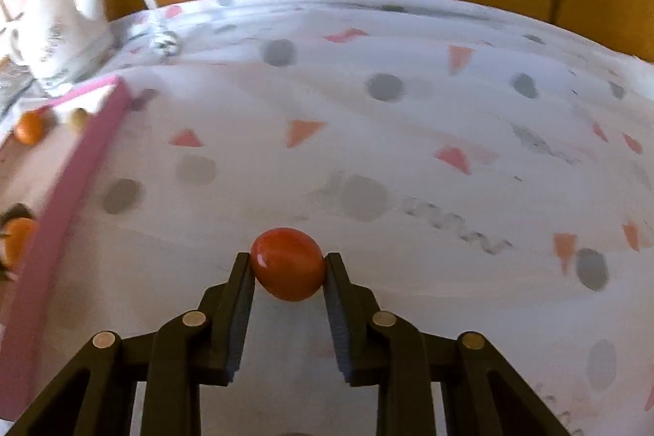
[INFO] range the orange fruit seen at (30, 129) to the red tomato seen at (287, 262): 33.2 centimeters
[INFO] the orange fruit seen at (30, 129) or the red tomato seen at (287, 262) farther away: the orange fruit
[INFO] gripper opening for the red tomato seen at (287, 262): 3.0 centimeters
